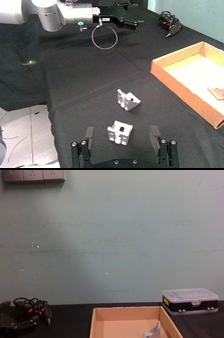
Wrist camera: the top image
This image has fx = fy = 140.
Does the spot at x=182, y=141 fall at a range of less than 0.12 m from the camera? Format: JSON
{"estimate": false}
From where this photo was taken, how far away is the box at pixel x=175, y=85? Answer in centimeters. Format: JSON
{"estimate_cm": 31.8}
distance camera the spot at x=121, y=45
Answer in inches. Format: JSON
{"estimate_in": 19.3}
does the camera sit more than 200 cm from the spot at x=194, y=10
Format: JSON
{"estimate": false}
